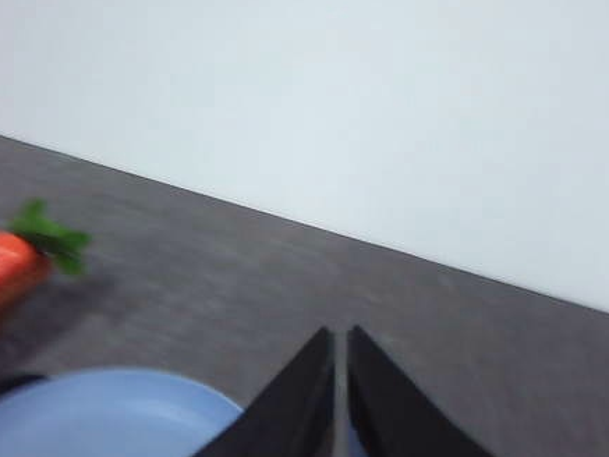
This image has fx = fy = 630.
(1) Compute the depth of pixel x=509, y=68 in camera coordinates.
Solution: That's 61.5 cm.
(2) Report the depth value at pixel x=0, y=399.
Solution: 45.7 cm or so.
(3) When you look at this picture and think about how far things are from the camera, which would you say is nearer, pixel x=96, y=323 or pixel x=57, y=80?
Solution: I'd say pixel x=96, y=323.
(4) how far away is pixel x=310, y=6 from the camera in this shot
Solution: It's about 66.8 cm away.
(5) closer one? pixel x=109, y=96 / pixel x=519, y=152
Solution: Looks like pixel x=519, y=152.
